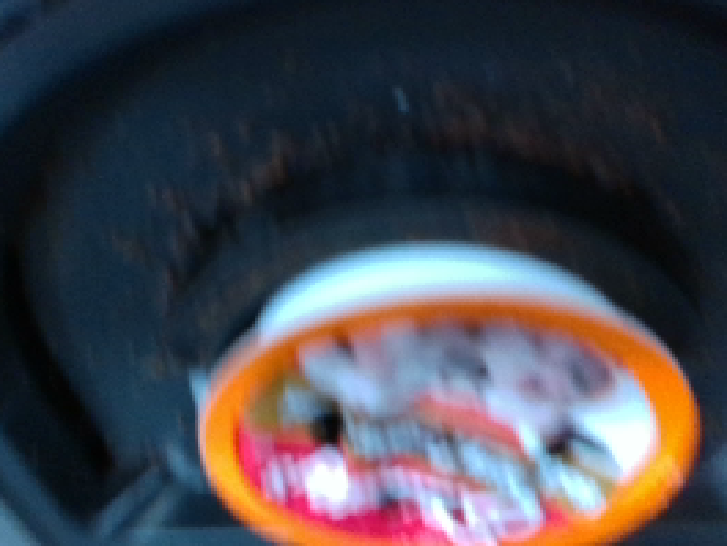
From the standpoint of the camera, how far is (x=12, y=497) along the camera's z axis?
0.368 ft

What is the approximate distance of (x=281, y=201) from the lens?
0.079 metres

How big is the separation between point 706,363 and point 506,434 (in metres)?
0.029

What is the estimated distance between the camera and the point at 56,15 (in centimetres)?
6.0

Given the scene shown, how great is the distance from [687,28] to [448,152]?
22mm

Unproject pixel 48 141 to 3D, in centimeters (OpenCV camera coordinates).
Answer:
(-2.8, -1.2, 7.5)

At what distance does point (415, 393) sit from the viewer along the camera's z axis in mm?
81

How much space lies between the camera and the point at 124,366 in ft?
0.345

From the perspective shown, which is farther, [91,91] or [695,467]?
[695,467]

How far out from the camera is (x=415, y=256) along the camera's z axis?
0.074 m

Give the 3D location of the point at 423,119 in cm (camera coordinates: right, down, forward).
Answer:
(0.5, -1.4, 7.5)

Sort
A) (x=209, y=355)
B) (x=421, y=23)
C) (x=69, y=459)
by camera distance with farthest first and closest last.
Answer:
1. (x=69, y=459)
2. (x=209, y=355)
3. (x=421, y=23)

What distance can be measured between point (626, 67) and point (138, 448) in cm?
8.4

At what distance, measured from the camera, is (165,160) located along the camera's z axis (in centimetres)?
7.9

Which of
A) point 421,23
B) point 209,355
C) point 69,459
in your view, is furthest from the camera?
point 69,459

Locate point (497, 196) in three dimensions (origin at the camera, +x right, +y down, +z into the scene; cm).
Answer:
(1.2, -0.7, 7.5)

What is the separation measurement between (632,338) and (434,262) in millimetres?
19

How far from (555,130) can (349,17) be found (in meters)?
0.022

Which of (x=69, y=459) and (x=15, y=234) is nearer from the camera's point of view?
(x=15, y=234)

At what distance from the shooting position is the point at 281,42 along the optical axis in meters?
0.068

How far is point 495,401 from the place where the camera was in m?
0.082

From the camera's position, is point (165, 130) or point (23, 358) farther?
point (23, 358)

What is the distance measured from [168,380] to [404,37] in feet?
0.191
